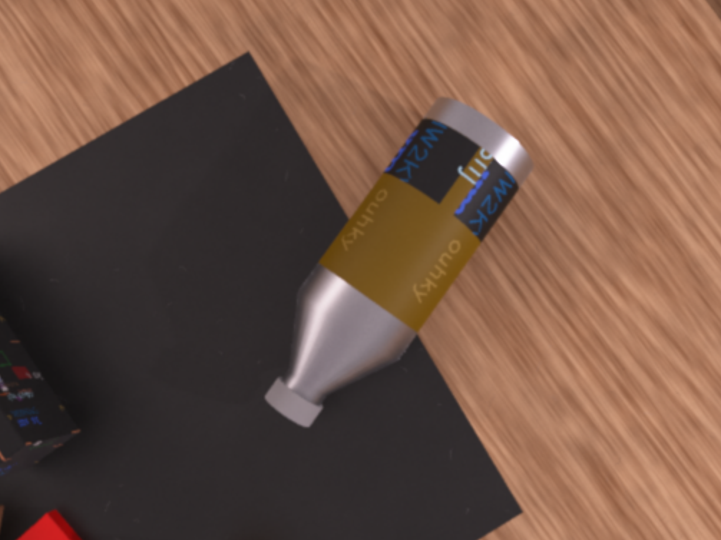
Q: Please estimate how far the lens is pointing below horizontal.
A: 82 deg
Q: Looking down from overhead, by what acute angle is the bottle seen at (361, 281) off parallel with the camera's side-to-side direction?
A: 54 deg
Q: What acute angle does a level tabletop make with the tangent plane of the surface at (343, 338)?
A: 30 deg
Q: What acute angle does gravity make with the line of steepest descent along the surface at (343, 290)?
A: 73 deg
